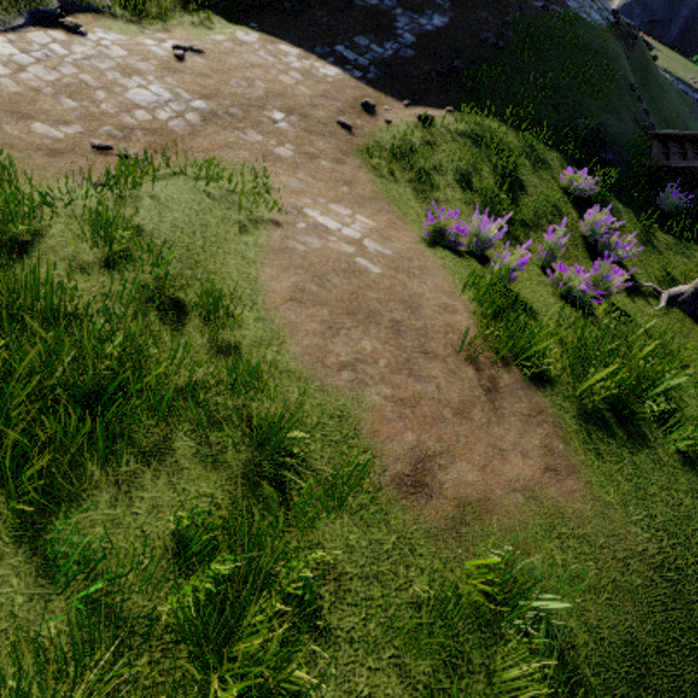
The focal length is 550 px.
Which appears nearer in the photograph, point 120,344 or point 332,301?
point 120,344

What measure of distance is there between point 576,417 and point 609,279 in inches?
135

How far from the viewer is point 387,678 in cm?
341

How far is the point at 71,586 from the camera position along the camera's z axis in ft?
10.3

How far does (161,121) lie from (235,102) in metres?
1.44

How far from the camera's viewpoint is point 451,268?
269 inches

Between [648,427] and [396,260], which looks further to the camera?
[396,260]

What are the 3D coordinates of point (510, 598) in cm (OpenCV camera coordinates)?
(113, 171, 400)

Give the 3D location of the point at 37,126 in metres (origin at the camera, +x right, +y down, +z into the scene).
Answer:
(-4.00, -2.89, 7.04)

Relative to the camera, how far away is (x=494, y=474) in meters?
4.70

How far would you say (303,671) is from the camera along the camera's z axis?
3167mm

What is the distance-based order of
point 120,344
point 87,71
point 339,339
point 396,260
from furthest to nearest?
point 87,71, point 396,260, point 339,339, point 120,344

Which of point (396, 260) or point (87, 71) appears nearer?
point (396, 260)

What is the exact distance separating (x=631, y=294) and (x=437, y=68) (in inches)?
250

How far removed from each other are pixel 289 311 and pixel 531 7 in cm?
1301

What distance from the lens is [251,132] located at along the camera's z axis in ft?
28.2

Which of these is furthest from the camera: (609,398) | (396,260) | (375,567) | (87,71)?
(87,71)

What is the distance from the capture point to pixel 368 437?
4399 millimetres

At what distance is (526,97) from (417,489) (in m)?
9.75

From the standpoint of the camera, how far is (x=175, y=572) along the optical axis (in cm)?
340

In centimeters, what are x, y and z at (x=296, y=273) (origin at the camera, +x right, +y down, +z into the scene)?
(-53, -79, 561)

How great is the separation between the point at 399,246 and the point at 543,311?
2021 mm

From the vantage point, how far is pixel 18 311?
4160 millimetres
